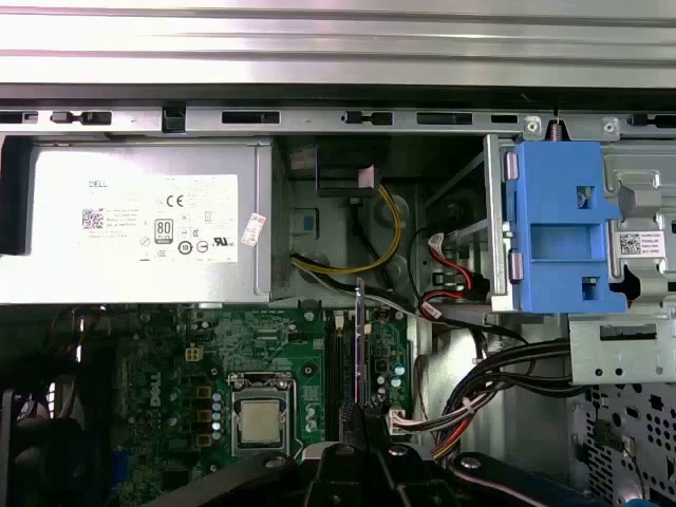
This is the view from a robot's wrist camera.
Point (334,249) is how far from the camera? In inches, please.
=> 13.7 inches.
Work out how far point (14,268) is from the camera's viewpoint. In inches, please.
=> 7.7 inches.
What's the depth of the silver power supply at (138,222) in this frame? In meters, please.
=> 0.198 meters.
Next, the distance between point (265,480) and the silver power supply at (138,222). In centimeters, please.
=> 14.1 centimeters.
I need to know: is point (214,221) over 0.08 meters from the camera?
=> Yes.
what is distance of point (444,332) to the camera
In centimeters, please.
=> 34.3 centimeters.
